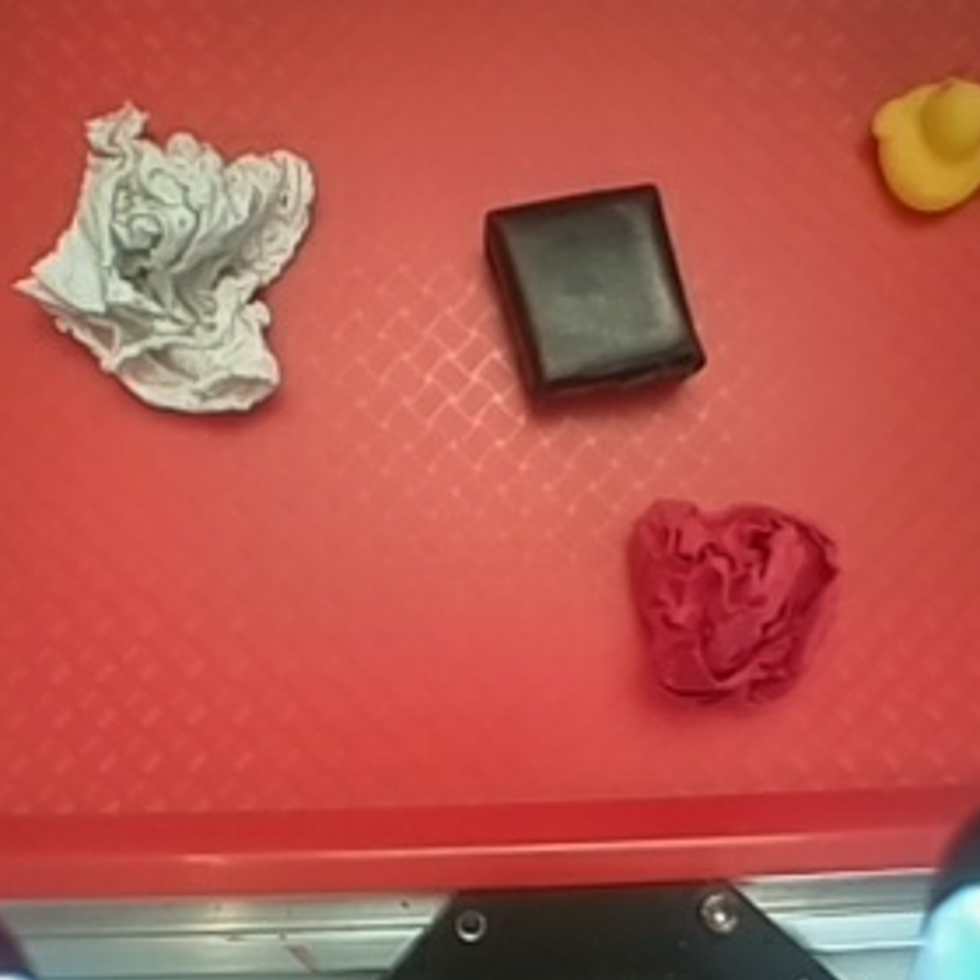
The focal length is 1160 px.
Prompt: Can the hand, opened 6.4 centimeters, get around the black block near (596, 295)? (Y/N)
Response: Y.

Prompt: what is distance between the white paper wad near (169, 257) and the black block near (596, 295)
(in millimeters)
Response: ~99 millimeters.

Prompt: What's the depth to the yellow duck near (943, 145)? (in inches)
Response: ~10.8 inches.

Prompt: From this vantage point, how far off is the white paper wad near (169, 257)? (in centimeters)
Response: ~26.4 centimeters.

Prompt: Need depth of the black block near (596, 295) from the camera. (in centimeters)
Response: ~26.7 centimeters.

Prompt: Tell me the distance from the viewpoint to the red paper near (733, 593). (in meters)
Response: ~0.263 meters.

